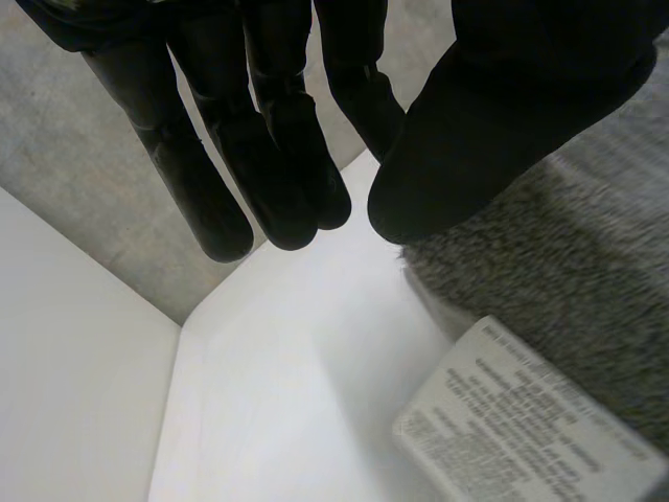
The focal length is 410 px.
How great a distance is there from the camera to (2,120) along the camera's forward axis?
0.488 metres

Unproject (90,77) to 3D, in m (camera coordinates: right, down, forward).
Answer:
(-0.308, -0.222, 0.511)

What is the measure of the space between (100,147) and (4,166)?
11.0 cm

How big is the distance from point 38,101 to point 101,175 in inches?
4.19

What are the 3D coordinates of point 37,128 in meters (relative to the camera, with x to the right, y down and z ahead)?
(-0.369, -0.156, 0.503)

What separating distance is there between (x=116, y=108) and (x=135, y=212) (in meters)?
0.139

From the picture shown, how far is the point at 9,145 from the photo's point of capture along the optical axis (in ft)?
1.631

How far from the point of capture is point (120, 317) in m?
0.591

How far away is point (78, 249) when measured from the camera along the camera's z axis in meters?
0.559

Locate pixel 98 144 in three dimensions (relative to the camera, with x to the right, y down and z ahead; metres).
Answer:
(-0.310, -0.144, 0.533)

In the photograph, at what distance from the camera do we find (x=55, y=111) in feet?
1.659

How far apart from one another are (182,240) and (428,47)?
46.9 centimetres

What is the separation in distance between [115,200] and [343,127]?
0.339 meters

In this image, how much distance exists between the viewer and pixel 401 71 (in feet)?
2.044

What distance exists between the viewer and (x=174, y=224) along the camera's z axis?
59.7 centimetres

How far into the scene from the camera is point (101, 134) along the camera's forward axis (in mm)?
531

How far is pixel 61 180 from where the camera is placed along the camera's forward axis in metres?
0.527
